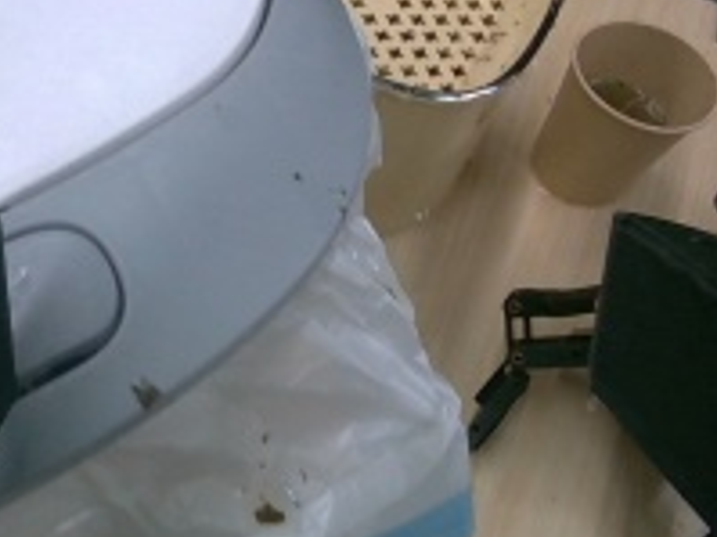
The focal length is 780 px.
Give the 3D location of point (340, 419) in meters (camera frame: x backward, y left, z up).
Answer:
(-0.138, 0.004, -0.026)

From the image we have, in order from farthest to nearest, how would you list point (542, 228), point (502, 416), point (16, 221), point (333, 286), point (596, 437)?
point (542, 228), point (596, 437), point (502, 416), point (333, 286), point (16, 221)

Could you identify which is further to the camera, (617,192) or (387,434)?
(617,192)

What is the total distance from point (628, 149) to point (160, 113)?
1.076 feet

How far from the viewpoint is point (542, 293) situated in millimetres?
358

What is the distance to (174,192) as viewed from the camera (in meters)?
0.12

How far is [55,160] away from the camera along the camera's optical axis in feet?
0.39

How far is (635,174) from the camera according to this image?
437 millimetres

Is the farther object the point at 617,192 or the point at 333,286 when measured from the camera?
the point at 617,192

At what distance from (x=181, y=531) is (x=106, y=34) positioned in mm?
87

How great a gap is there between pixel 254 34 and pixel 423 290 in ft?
0.93

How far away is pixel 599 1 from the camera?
552 mm

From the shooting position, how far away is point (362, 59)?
151 mm

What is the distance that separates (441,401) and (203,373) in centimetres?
4.7

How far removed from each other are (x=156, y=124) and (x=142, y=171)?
0.01 metres

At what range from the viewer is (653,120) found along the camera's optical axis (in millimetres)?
446

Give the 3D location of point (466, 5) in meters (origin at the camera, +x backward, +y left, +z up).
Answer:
(-0.374, -0.050, 0.124)

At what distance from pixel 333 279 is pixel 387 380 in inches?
0.82

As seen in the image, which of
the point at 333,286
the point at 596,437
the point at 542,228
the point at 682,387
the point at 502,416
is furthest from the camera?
the point at 542,228

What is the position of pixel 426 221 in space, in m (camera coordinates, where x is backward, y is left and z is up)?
(-0.435, -0.035, 0.026)

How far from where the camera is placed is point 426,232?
0.43 metres

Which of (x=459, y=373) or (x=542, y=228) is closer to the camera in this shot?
(x=459, y=373)

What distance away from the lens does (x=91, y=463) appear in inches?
4.55
